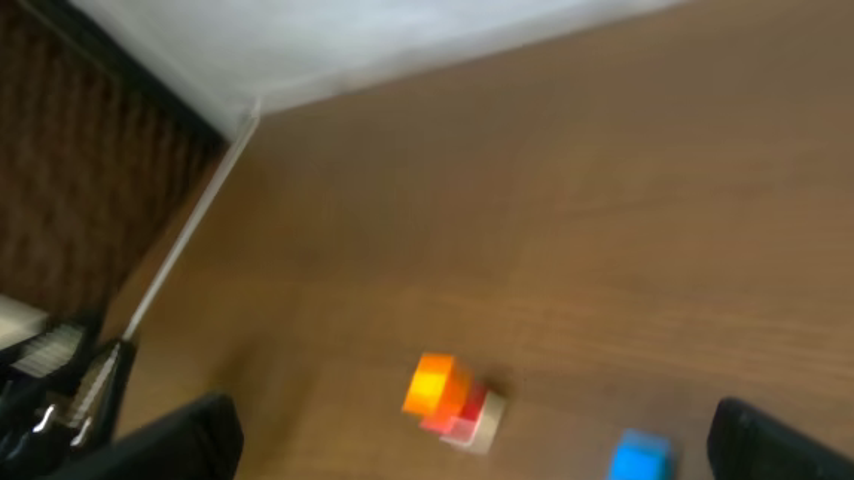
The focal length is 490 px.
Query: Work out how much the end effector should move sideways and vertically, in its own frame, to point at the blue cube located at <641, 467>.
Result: Move 0.090 meters to the right and 0.145 meters down.
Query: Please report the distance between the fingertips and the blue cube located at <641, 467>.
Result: Distance is 0.203 meters.
